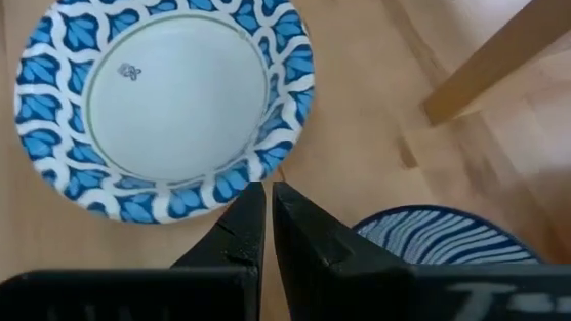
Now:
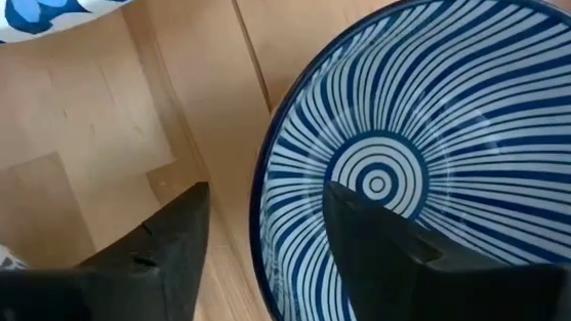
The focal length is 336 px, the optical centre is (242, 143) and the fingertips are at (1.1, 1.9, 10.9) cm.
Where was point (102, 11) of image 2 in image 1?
[215, 208]
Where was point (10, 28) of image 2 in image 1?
[167, 216]
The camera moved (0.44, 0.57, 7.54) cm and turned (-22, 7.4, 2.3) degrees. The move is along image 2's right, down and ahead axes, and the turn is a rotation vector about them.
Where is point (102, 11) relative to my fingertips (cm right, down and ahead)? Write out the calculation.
Same point in image 1: (215, 208)
Lens distortion: small
With the camera's turn undone = (215, 208) rotated by (22, -7.4, -2.3) degrees = (170, 79)
Disparity in x = 170 - 102 = 68 px
Pixels from centre = 170 - 242 = -72 px
Depth = (focal length · move right - pixels from centre · move ahead) / disparity = (336 · 0.44 - (-72) · 7.54) / 68 = (147.84 - (-542.88)) / 68 = 690.72 / 68 = 10.2 cm
Right of the camera = (x - centre x) · depth / focal length = (102 - 242) · 10.2 / 336 = -4.2 cm
Down from the camera = (y - centre y) · depth / focal length = (11 - 143) · 10.2 / 336 = -4.0 cm
From the fingertips = (right, down, depth) - fingertips = (-4.2, -4.0, 10.2) - (1.1, 1.9, 10.9) = (-5.3, -5.9, -0.7) cm
If I closed now, would that point be between the fingertips? no
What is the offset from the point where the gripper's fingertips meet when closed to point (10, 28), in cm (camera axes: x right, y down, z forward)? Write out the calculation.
Same point in image 1: (167, 216)
Lens distortion: small
With the camera's turn undone = (167, 216) rotated by (22, -7.4, -2.3) degrees = (121, 89)
Disparity in x = 121 - 10 = 111 px
Pixels from centre = 121 - 242 = -121 px
Depth = (focal length · move right - pixels from centre · move ahead) / disparity = (336 · 0.44 - (-121) · 7.54) / 111 = (147.84 - (-912.34)) / 111 = 1060.18 / 111 = 9.6 cm
Right of the camera = (x - centre x) · depth / focal length = (10 - 242) · 9.6 / 336 = -6.6 cm
Down from the camera = (y - centre y) · depth / focal length = (28 - 143) · 9.6 / 336 = -3.3 cm
From the fingertips = (right, down, depth) - fingertips = (-6.6, -3.3, 9.6) - (1.1, 1.9, 10.9) = (-7.7, -5.2, -1.3) cm
If I closed now, would that point be between the fingertips? no
